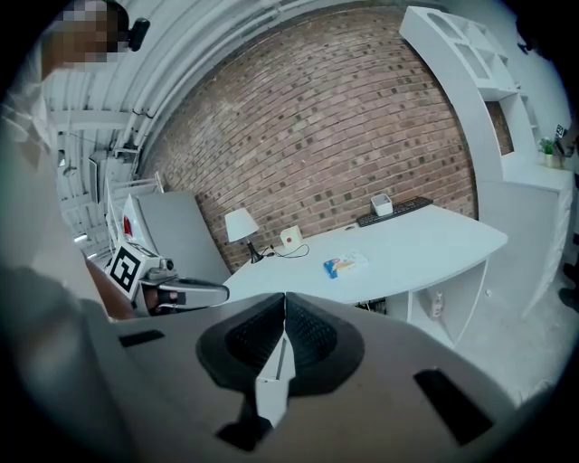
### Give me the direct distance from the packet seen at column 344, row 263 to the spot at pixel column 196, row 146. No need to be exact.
around 147 cm

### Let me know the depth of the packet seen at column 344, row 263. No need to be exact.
around 43 cm

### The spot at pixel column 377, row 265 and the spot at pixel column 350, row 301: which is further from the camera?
the spot at pixel column 377, row 265

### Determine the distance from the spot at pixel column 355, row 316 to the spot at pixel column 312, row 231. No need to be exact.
around 89 cm

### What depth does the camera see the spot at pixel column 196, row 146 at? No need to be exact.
around 102 cm

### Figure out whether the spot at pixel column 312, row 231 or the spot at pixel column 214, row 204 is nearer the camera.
the spot at pixel column 312, row 231

